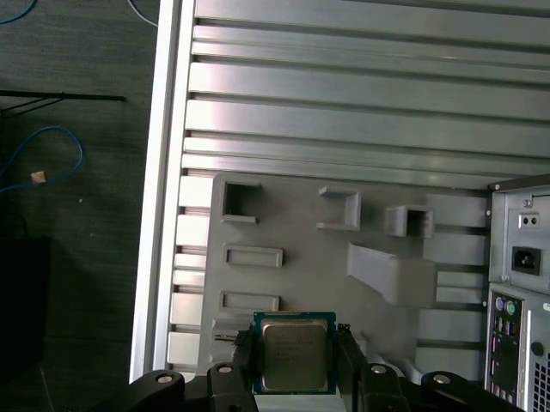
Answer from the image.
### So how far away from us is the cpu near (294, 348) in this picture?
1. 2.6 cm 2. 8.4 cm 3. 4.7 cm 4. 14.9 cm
4.

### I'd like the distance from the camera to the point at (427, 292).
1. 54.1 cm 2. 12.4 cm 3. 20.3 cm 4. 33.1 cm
3.

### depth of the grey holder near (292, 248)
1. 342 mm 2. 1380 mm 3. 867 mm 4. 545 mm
1.

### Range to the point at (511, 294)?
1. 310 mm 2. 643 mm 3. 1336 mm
1.

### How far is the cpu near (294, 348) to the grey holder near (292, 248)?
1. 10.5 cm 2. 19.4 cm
2.

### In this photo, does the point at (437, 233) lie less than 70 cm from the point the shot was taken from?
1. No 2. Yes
2.

